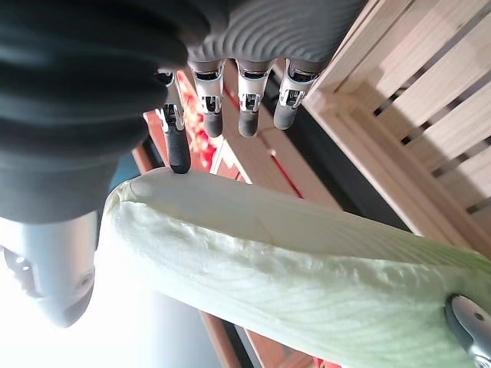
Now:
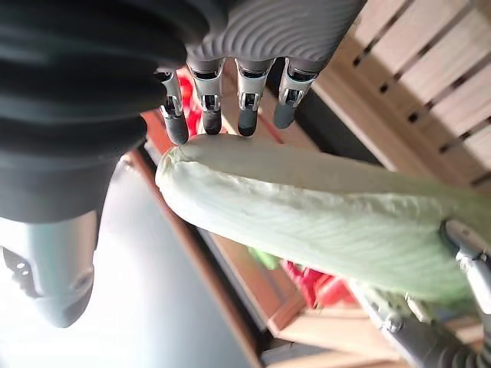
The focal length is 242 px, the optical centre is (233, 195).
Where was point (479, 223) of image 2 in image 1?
out of view
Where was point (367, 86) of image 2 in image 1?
[386, 129]
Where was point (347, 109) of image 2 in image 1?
[363, 150]
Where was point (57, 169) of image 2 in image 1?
on the gripper
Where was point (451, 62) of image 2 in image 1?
[476, 112]
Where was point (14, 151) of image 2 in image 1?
on the gripper
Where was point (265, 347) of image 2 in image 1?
out of view
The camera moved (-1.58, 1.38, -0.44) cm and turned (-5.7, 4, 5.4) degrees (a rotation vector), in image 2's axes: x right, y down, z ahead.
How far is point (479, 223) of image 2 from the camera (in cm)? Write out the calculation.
Match in image 1: out of view, so can't triangulate
Estimated depth: about 19.2 cm
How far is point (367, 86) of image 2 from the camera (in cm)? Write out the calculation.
Match in image 1: (386, 129)
Lens distortion: small
Corrected for the turn = (386, 129) rotated by (5.7, -4, -5.4) degrees = (360, 92)
Parallax in x = 360 - 367 = -7 px, too small to triangulate
Estimated depth: about 49.9 cm
